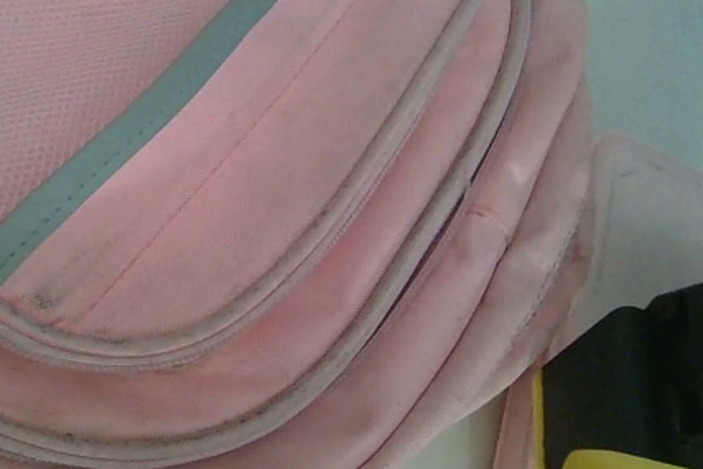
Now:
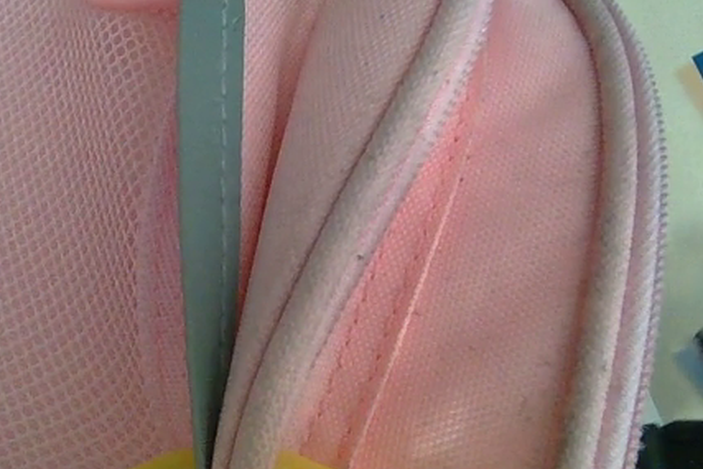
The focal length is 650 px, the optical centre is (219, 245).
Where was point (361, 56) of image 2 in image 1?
out of view
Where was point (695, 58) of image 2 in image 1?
out of view
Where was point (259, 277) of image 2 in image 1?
out of view
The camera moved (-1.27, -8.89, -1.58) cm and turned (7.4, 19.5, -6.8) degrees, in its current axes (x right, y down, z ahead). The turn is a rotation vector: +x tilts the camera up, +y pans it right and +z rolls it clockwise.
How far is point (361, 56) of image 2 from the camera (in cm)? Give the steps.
Same point in image 1: out of view, so can't triangulate
Depth ≈ 9.3 cm
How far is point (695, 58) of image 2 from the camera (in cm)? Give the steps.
Same point in image 1: out of view, so can't triangulate
Depth ≈ 55.2 cm
